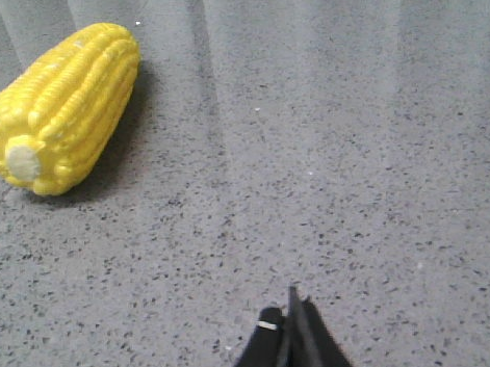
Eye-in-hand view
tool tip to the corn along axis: 11.7 cm
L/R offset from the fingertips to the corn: 10.2 cm to the left
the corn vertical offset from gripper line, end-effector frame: 2.5 cm up
